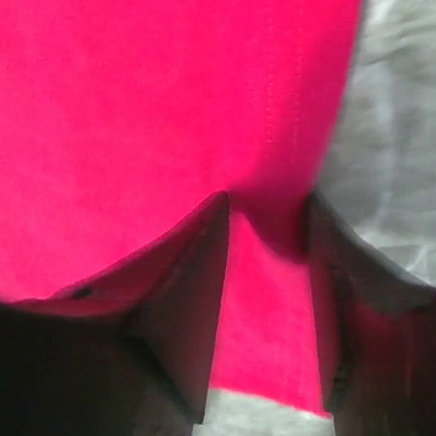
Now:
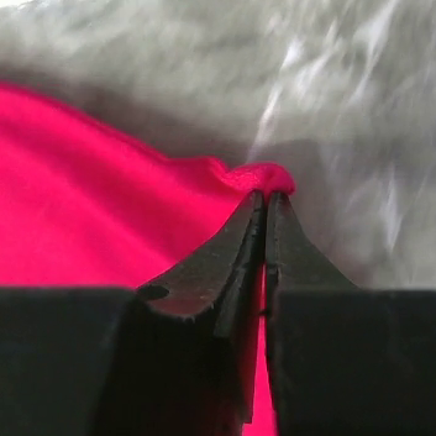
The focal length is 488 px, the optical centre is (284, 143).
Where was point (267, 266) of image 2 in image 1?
on the gripper
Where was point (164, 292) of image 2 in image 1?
on the gripper
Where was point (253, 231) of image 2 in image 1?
on the gripper
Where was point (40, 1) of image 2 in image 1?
out of view
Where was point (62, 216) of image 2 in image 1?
out of view
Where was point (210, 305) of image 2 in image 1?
on the gripper
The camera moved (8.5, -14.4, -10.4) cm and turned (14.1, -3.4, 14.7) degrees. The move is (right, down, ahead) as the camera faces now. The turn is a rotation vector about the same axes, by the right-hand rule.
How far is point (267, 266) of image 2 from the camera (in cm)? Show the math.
In image 1: it moves with the camera, so can't triangulate
Depth by eye ≈ 9.0 cm
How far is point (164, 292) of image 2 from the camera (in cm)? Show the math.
In image 1: it moves with the camera, so can't triangulate
Depth by eye ≈ 7.5 cm
